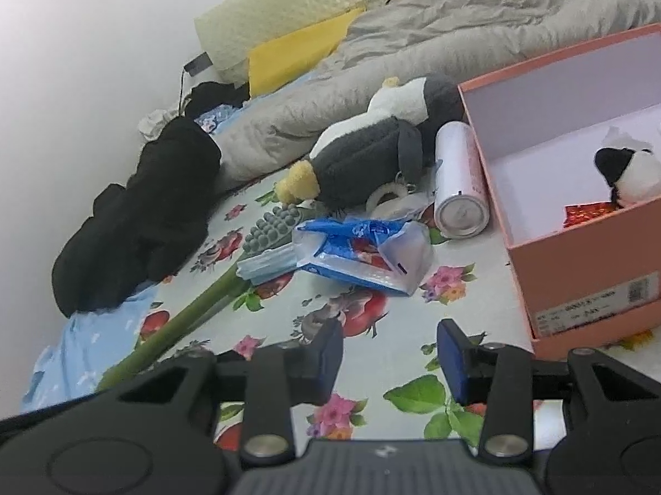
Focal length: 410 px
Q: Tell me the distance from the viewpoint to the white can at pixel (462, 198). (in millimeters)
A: Its depth is about 426 mm.
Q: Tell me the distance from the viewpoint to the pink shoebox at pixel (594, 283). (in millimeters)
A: Its depth is about 236 mm.
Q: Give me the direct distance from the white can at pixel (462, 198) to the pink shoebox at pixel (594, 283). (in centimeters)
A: Just about 21 cm.
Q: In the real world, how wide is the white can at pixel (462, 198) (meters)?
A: Maybe 0.05 m.
